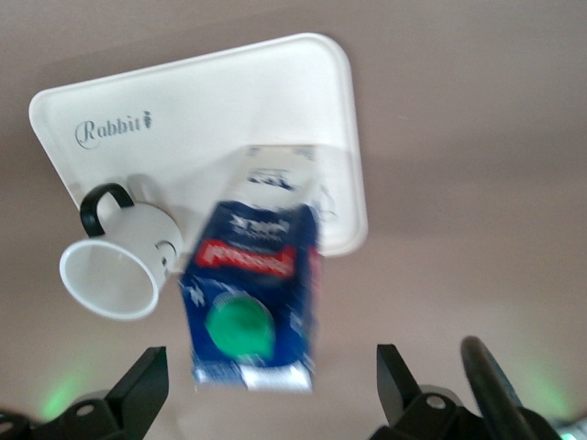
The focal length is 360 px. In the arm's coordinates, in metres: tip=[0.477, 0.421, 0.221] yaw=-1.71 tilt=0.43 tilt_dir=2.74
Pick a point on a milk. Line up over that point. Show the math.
Milk: pixel (252, 293)
Where the gripper would land: (277, 325)
Error right in the image ≈ -0.013 m
Error up in the image ≈ 0.012 m
Image right, in the arm's axes = (cos(yaw), sin(yaw)) = (cos(-1.71), sin(-1.71)) = (-0.139, -0.990)
Image up, in the arm's axes = (-sin(yaw), cos(yaw)) = (0.990, -0.139)
Move = error right × image right + error up × image up = -0.013 × (-0.139, -0.990) + 0.012 × (0.990, -0.139) = (0.014, 0.011) m
Target = tip + move = (0.477, 0.421) + (0.014, 0.011) = (0.491, 0.432) m
Distance to move = √(0.014² + 0.011²) = 0.018 m
Lined up before moving (within 0.02 m)? 0.018 < 0.02, so yes
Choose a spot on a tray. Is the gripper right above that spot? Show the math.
Tray: pixel (212, 102)
Where the gripper would land: (277, 325)
Error right in the image ≈ -0.087 m
Error up in the image ≈ 0.067 m
Image right, in the arm's axes = (cos(yaw), sin(yaw)) = (cos(-1.71), sin(-1.71)) = (-0.139, -0.990)
Image up, in the arm's axes = (-sin(yaw), cos(yaw)) = (0.990, -0.139)
Move = error right × image right + error up × image up = -0.087 × (-0.139, -0.990) + 0.067 × (0.990, -0.139) = (0.078, 0.077) m
Target = tip + move = (0.477, 0.421) + (0.078, 0.077) = (0.555, 0.498) m
Distance to move = √(0.078² + 0.077²) = 0.110 m
Lined up (within 0.02 m)? 0.110 ≥ 0.02, so no
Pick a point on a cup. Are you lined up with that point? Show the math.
Cup: pixel (114, 266)
Where the gripper would land: (277, 325)
Error right in the image ≈ -0.192 m
Error up in the image ≈ -0.084 m (measured parallel to the ground, though from here the point appears above the landing spot)
Image right, in the arm's axes = (cos(yaw), sin(yaw)) = (cos(-1.71), sin(-1.71)) = (-0.139, -0.990)
Image up, in the arm's axes = (-sin(yaw), cos(yaw)) = (0.990, -0.139)
Move = error right × image right + error up × image up = -0.192 × (-0.139, -0.990) + (-0.084) × (0.990, -0.139) = (-0.056, 0.202) m
Target = tip + move = (0.477, 0.421) + (-0.056, 0.202) = (0.421, 0.623) m
Distance to move = √((-0.056)² + 0.202²) = 0.210 m
Lined up (within 0.02 m)? 0.210 ≥ 0.02, so no
